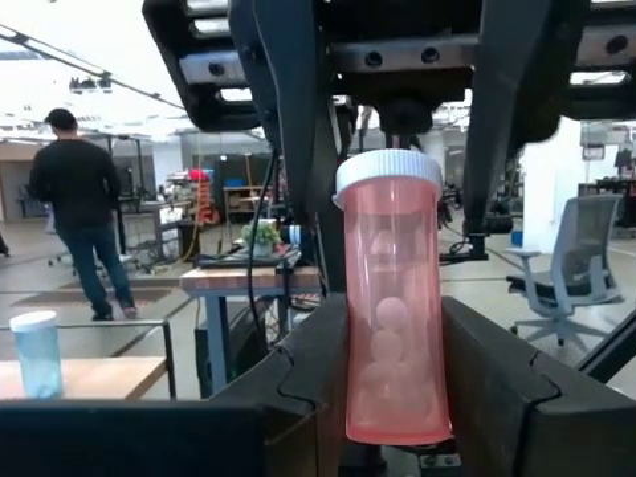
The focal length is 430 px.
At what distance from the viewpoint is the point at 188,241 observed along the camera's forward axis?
532.7cm

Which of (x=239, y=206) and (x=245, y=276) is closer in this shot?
(x=245, y=276)

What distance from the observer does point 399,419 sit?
3.51 inches

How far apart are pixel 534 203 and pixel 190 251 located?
3885 mm

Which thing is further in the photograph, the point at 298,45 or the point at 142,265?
the point at 142,265

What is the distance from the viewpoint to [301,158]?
13.2 cm

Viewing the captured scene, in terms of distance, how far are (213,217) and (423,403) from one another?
5.346 m

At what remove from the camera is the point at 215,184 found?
5.261m

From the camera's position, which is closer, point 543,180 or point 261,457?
point 261,457

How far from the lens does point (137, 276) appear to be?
15.538 feet

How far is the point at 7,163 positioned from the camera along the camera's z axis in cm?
528.7

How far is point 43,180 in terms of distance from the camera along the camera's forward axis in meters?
3.191

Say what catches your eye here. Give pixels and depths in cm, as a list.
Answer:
- red bottle [392, 312]: 9.7 cm

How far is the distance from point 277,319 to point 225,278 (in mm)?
1066

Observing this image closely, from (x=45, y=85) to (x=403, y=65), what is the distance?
241.75 inches

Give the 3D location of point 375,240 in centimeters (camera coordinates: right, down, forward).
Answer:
(1.4, 0.0, 10.4)

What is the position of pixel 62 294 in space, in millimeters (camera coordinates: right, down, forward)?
(-2283, 510, 4085)

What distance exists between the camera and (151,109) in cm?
527.6
